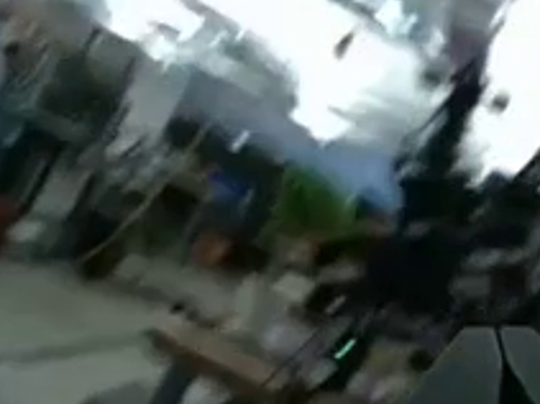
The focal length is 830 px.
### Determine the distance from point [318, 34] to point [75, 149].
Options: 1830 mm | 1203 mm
1830 mm

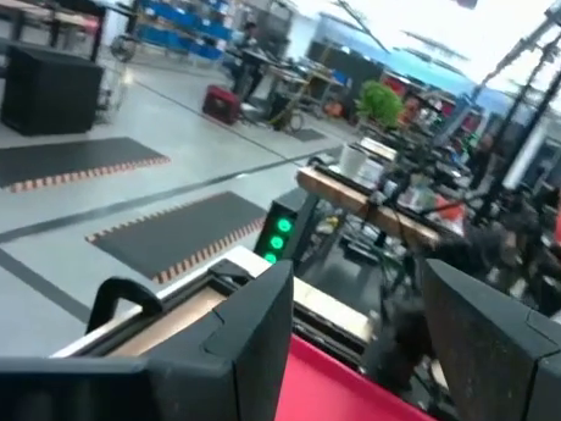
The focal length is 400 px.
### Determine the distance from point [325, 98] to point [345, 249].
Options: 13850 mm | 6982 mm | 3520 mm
3520 mm

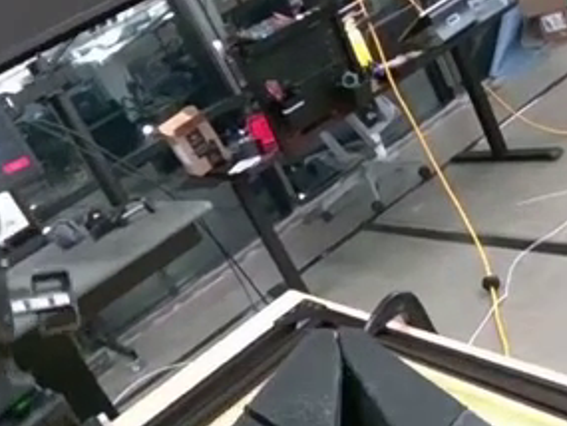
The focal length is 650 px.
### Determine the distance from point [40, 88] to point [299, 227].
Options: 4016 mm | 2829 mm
2829 mm

